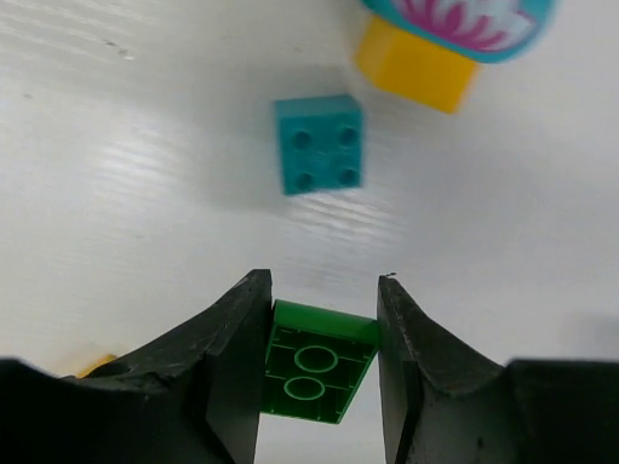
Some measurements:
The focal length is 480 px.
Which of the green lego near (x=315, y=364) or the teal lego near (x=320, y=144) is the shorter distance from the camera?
The green lego.
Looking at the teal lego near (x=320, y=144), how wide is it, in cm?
3.1 centimetres.
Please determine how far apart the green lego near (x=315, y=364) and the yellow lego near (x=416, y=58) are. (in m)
0.100 metres.
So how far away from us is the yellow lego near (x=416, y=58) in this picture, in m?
0.152 metres.
